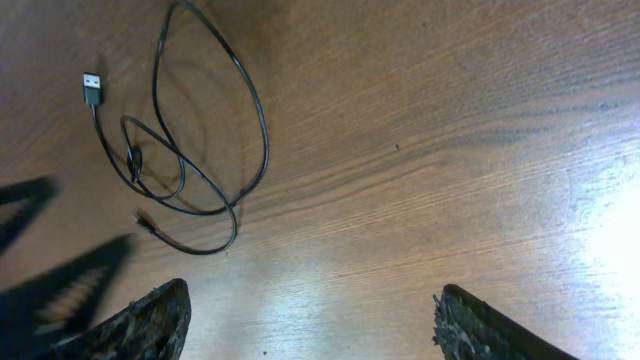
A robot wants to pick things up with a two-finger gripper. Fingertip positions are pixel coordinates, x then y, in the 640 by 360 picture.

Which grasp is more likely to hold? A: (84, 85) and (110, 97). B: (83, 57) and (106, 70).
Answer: A

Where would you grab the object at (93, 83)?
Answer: [[88, 53], [104, 123]]

